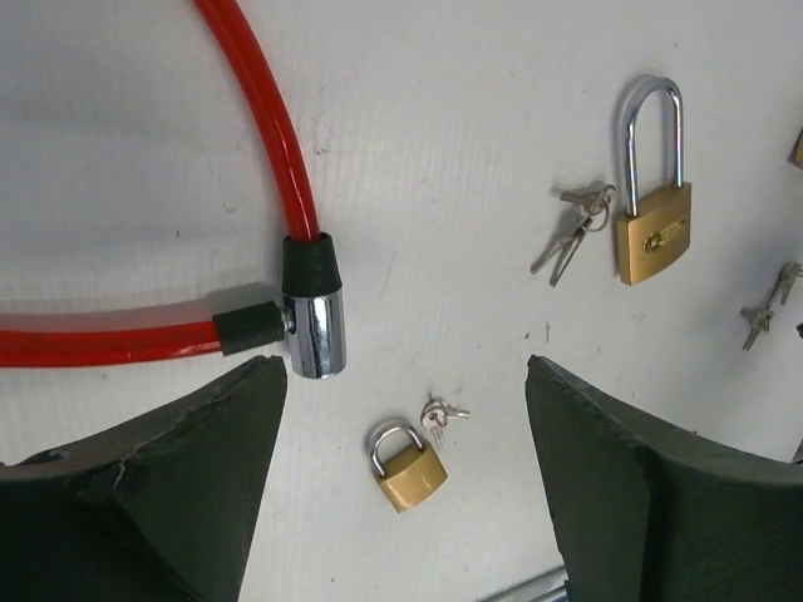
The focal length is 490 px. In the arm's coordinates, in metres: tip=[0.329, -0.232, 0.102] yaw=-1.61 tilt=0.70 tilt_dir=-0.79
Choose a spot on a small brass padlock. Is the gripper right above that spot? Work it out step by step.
Small brass padlock: pixel (408, 468)
Where the gripper would land: (328, 300)
Error right in the image ≈ 0.046 m
Error up in the image ≈ -0.114 m
Image right, in the arm's axes = (cos(yaw), sin(yaw)) = (cos(-1.61), sin(-1.61)) = (-0.039, -0.999)
Image up, in the arm's axes = (-sin(yaw), cos(yaw)) = (0.999, -0.039)
Move = error right × image right + error up × image up = 0.046 × (-0.039, -0.999) + (-0.114) × (0.999, -0.039) = (-0.116, -0.042) m
Target = tip + move = (0.329, -0.232) + (-0.116, -0.042) = (0.213, -0.274) m
Distance to move = √((-0.116)² + (-0.042)²) = 0.123 m
Lined up (within 0.02 m)? 0.123 ≥ 0.02, so no
